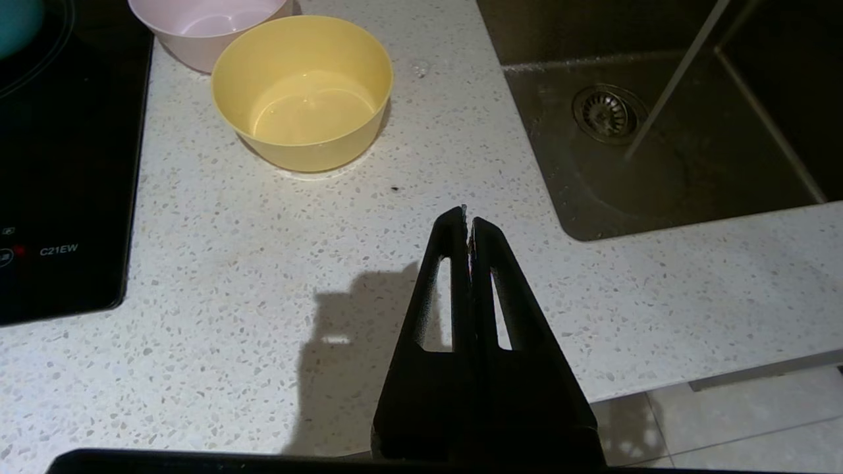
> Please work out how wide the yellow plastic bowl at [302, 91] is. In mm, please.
Around 121 mm
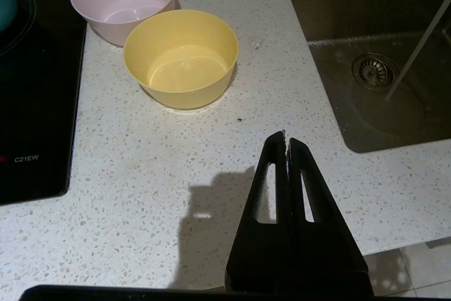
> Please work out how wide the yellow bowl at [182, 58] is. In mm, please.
Around 121 mm
